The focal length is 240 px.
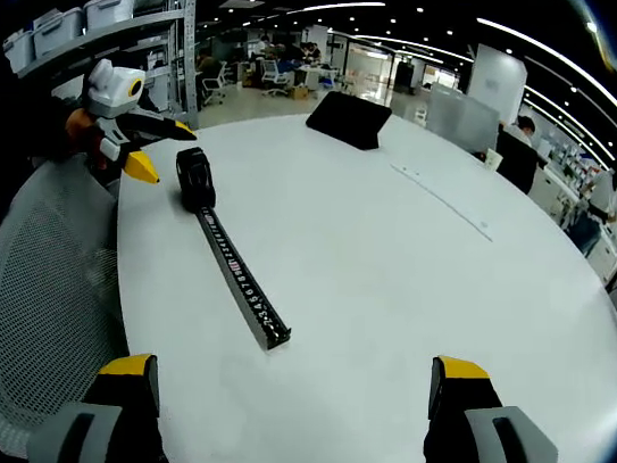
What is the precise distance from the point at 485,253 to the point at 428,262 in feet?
0.471

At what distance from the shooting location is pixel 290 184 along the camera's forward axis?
0.396m

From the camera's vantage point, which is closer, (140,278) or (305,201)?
(140,278)

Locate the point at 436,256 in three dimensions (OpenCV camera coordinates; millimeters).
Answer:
(187, 35, 314)

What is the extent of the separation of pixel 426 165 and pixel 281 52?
486.9cm

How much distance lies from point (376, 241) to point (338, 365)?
0.178m

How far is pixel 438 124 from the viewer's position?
36.64 inches

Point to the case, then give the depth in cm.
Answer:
(192, 174), 31.7 cm

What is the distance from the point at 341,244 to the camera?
12.25 inches

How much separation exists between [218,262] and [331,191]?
0.218m

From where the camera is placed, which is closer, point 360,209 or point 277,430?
point 277,430

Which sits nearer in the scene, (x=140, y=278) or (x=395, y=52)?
(x=140, y=278)

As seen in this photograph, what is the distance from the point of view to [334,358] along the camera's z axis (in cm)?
20.2

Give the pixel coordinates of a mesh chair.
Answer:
(36, 294)

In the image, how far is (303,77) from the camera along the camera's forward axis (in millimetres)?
3745

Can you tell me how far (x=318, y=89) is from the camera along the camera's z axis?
3942 millimetres

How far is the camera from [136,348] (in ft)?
0.565

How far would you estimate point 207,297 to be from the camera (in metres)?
0.232

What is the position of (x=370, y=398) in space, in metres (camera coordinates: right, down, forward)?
(0.059, 0.150, 0.174)
